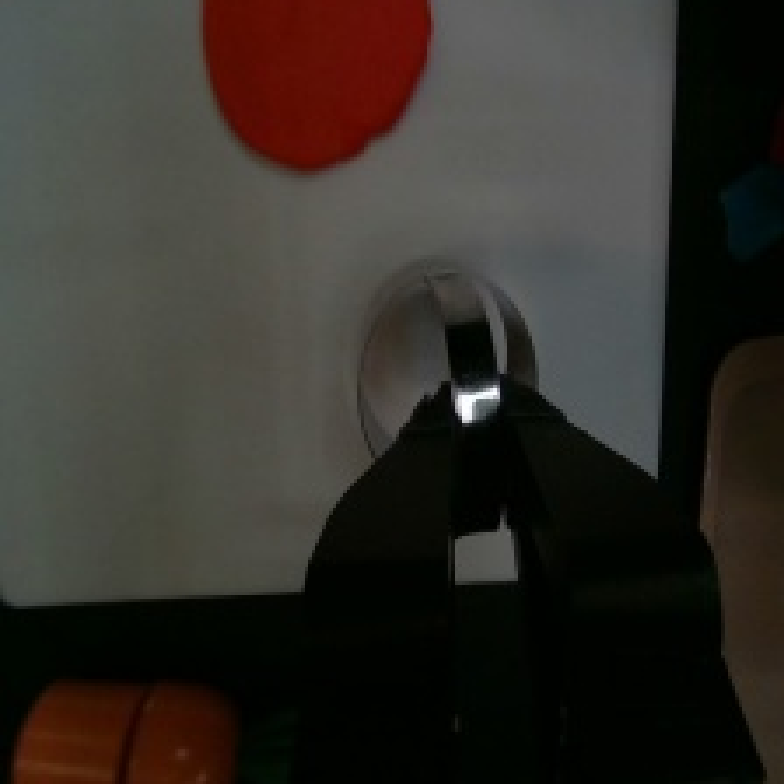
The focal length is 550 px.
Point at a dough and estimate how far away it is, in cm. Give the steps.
Position in the image: (316, 29)
Edge pixels: (204, 33), (428, 33)
Size in the image = 428 - 204 = 224 px
True size ≈ 8.3 cm
Depth = focal length * true size / size in the image = 550 * 8.3 / 224 = 20.4 cm
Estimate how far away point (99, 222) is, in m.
0.209
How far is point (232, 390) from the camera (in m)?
0.221
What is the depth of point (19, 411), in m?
0.217
